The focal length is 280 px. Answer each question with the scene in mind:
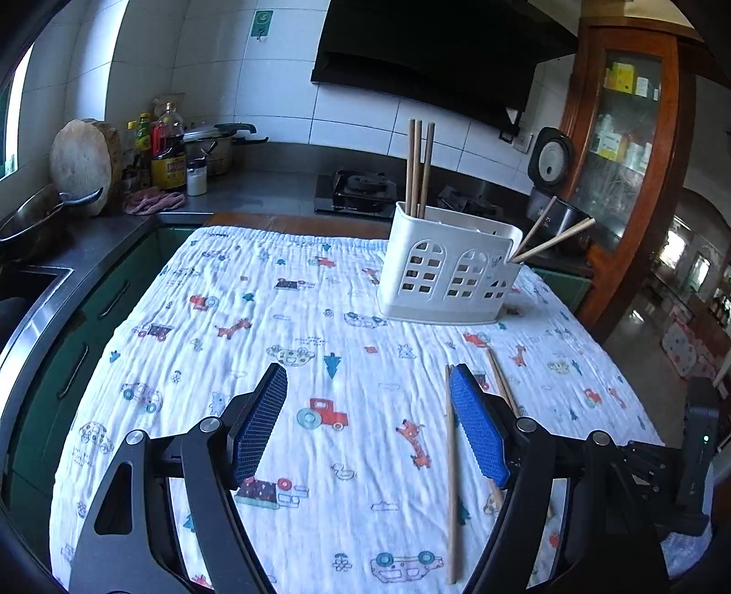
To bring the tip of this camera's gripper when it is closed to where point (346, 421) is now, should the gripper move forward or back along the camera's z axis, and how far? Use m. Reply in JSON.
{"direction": "forward", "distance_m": 0.108}

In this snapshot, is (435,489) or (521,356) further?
(521,356)

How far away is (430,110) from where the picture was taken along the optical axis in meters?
0.966

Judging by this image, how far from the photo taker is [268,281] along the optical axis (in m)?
0.391

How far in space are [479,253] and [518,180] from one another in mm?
1187

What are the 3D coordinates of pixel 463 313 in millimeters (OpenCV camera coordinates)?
(133, 26, 382)

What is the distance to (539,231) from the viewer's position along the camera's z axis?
99.0 cm

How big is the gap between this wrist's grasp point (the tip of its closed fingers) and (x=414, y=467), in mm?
145

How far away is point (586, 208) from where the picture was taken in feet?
3.315

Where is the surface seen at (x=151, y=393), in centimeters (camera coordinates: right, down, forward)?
(-21.2, 9.6, 20.1)

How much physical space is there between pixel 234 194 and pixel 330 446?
2.452 ft

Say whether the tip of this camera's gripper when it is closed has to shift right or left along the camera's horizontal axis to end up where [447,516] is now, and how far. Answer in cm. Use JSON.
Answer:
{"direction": "right", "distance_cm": 6.5}

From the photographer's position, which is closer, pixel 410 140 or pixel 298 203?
pixel 410 140

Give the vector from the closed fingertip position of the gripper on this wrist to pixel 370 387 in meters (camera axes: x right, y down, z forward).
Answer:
(0.002, 0.058, 0.145)

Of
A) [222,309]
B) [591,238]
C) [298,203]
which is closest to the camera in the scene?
[222,309]

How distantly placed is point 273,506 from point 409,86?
47.40 inches

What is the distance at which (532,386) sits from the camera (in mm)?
307

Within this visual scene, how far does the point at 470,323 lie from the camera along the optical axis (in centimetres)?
39.6

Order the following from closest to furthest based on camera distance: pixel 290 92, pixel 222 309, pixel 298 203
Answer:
pixel 222 309, pixel 298 203, pixel 290 92

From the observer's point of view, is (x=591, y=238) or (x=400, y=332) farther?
(x=591, y=238)

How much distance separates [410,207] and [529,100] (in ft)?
4.166

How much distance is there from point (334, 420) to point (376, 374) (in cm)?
7.2

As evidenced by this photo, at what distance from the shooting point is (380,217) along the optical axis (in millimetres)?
753

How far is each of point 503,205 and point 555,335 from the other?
1021 millimetres

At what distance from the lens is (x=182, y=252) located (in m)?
0.408

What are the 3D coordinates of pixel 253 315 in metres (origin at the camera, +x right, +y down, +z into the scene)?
(-0.143, 0.024, 0.329)

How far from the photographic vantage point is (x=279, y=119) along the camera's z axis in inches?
36.03
